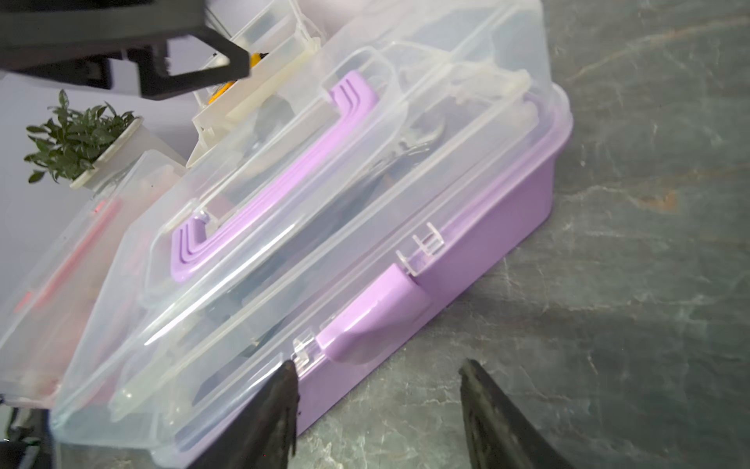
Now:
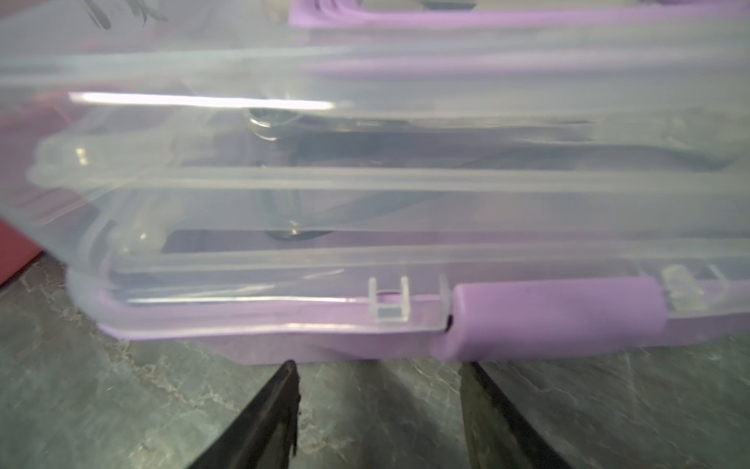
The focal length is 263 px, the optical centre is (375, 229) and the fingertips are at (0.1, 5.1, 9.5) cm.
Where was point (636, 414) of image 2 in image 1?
[510, 294]
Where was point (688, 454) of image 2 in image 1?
[544, 304]
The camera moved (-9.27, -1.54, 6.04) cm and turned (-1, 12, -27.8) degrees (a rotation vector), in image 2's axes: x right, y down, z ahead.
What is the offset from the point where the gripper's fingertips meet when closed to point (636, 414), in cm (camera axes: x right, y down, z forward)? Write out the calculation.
Same point in image 1: (510, 294)
Lens distortion: small
Corrected for the turn = (510, 294) rotated by (1, -12, 27.8) degrees = (407, 324)
Shift in x = 407 − 636 = -229 px
Pixels from centre = 407 − 375 = 32 px
Depth = (focal length × move right − pixels from centre × move ahead) / shift = (263 × (-9.27) − 32 × 6.04) / (-229) = (-2438.01 − 193.28) / (-229) = -2631.29 / (-229) = 11.5 cm
Right of the camera ≈ 11.4 cm
Down from the camera ≈ 7.6 cm
From the fingertips = (right, down, depth) − fingertips = (11.4, 7.6, 11.5) − (0.1, 5.1, 9.5) = (11.3, 2.5, 2.0) cm
If I closed now, would that point be between the fingertips? no
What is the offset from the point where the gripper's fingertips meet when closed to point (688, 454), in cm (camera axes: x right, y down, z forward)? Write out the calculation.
Same point in image 1: (544, 304)
Lens distortion: small
Corrected for the turn = (544, 304) rotated by (1, -12, 27.8) degrees = (429, 344)
Shift in x = 429 − 688 = -259 px
Pixels from centre = 429 − 375 = 54 px
Depth = (focal length × move right − pixels from centre × move ahead) / shift = (263 × (-9.27) − 54 × 6.04) / (-259) = (-2438.01 − 326.16) / (-259) = -2764.17 / (-259) = 10.7 cm
Right of the camera ≈ 12.7 cm
Down from the camera ≈ 8.6 cm
From the fingertips = (right, down, depth) − fingertips = (12.7, 8.6, 10.7) − (0.1, 5.1, 9.5) = (12.6, 3.5, 1.2) cm
If I closed now, would that point be between the fingertips? no
